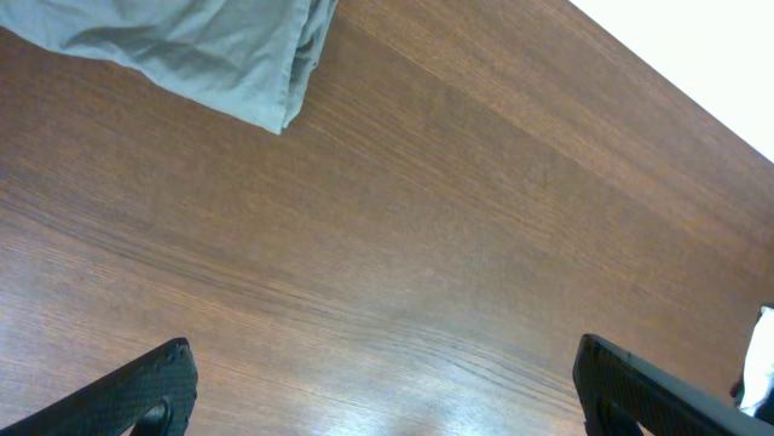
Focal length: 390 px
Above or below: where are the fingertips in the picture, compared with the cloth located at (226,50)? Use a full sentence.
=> The fingertips appear below the cloth located at (226,50) in the picture.
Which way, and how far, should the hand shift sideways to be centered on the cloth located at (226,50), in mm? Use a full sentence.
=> The lateral offset of the cloth located at (226,50) from the gripper fingertips is 125 millimetres to the left.
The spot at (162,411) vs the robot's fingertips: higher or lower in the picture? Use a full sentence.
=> In the picture, the spot at (162,411) appears lower than the robot's fingertips.
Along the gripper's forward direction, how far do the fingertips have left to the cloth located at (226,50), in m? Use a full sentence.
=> Depth-wise, along the approach, the cloth located at (226,50) lies in front of the fingers by 0.26 metres.
